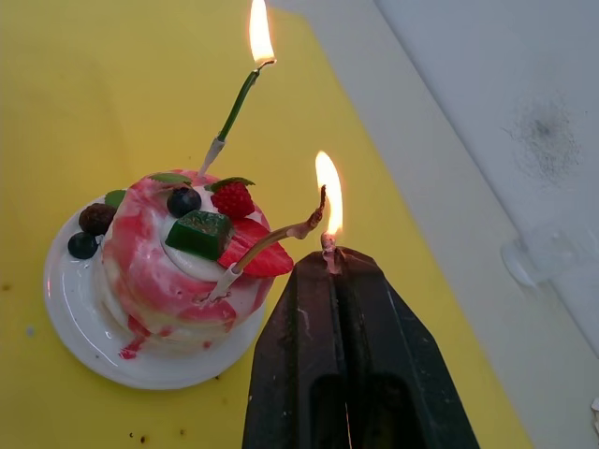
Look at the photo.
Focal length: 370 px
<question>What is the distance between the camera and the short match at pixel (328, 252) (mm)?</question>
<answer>~94 mm</answer>
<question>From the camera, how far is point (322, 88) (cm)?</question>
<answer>~43.9 cm</answer>
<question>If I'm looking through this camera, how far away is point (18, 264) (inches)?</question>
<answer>~7.2 in</answer>
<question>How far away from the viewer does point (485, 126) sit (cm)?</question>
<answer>~58.9 cm</answer>
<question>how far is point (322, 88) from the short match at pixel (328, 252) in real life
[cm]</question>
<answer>~38.4 cm</answer>
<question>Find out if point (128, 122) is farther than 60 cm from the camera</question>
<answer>no</answer>
